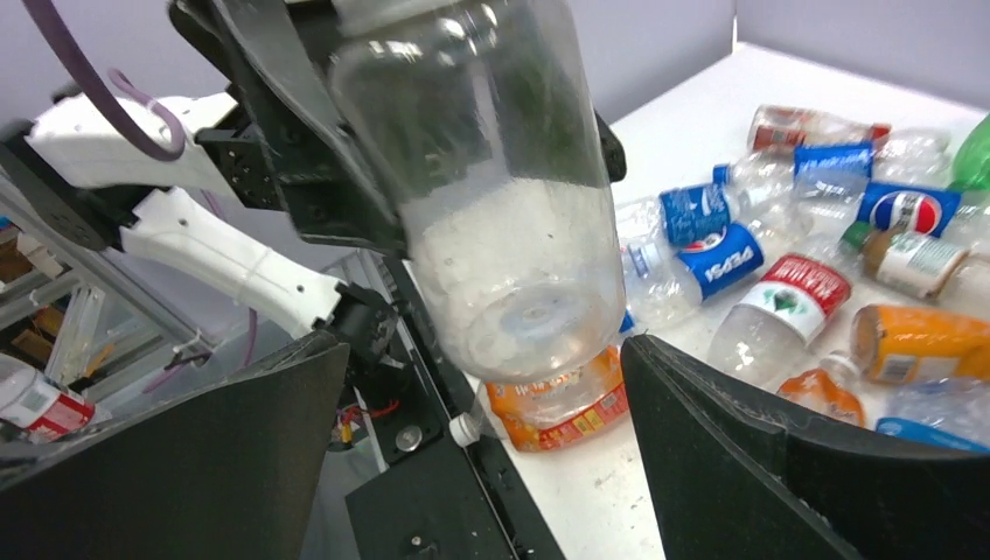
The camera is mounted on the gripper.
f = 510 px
Would telling the robot to swing its gripper leftward in the camera frame send it away from it or toward it, with respect to the blue label at pixel (719,257)? away from it
If someone wants the gripper to back off from the bottle at pixel (778,317), which way, left or right, should they move it in the camera's view? left
